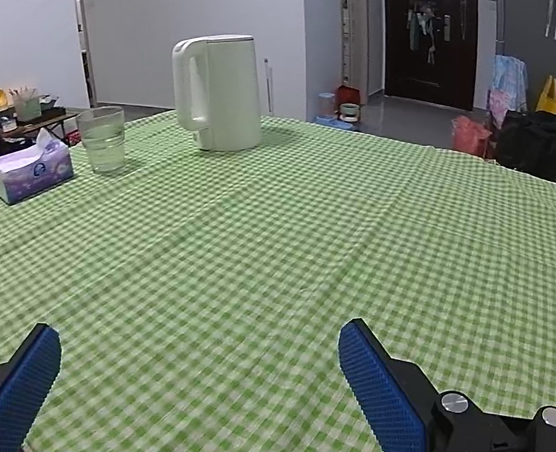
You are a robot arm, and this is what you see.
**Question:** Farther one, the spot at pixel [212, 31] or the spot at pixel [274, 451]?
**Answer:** The spot at pixel [212, 31]

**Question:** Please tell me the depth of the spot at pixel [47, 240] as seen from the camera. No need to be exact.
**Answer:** 437mm

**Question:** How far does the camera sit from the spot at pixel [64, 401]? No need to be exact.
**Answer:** 244mm

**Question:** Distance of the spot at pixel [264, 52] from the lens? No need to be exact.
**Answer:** 2946mm

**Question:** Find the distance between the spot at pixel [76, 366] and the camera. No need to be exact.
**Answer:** 276mm

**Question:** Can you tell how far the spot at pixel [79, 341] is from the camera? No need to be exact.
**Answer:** 303mm

